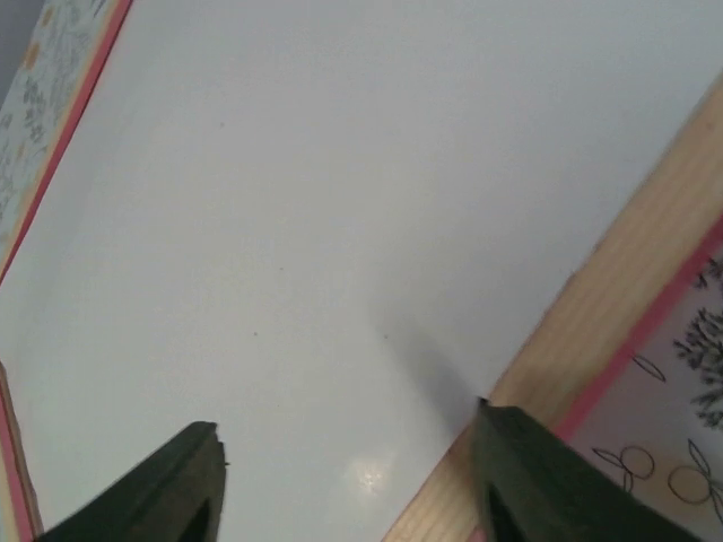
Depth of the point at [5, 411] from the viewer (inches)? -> 11.1in.
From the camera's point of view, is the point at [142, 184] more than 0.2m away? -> Yes.
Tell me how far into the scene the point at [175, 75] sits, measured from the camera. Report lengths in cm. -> 25.6cm.
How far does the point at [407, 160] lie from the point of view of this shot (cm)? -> 15.1cm.
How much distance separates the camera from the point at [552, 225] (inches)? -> 4.7in.
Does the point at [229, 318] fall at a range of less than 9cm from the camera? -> No.
